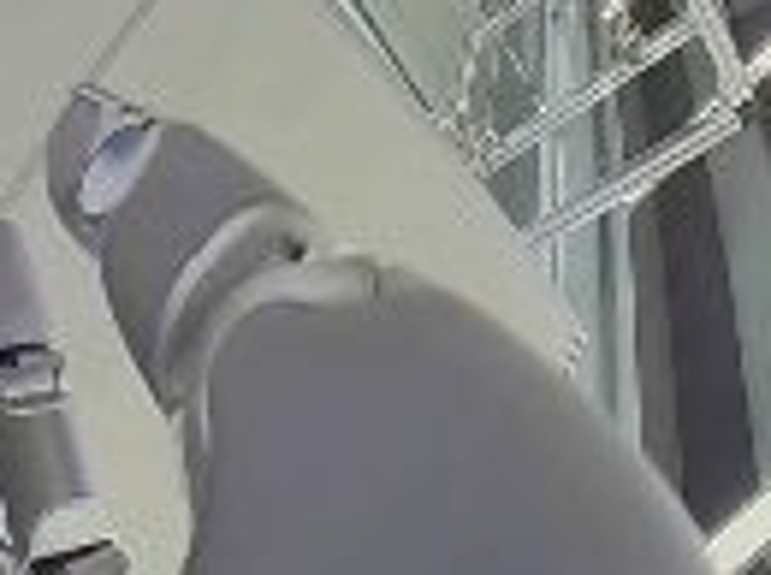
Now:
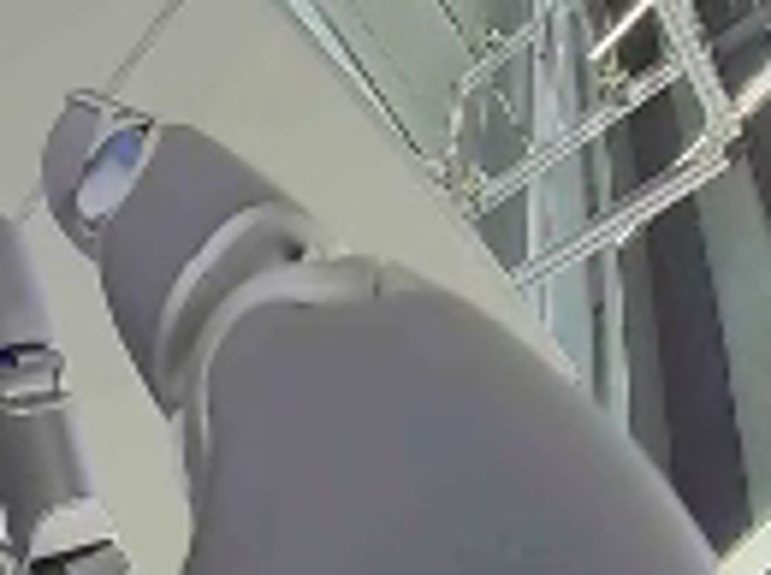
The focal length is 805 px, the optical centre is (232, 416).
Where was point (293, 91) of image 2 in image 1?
[304, 43]
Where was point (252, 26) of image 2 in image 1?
out of view
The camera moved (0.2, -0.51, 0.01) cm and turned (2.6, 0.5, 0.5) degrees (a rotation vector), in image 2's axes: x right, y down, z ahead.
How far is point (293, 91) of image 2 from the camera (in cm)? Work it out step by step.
Same point in image 1: (304, 43)
Lens distortion: too large to triangulate
Estimated depth ~ 140.7 cm
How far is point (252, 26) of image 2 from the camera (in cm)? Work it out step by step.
Same point in image 1: out of view, so can't triangulate
Estimated depth ~ 139.7 cm
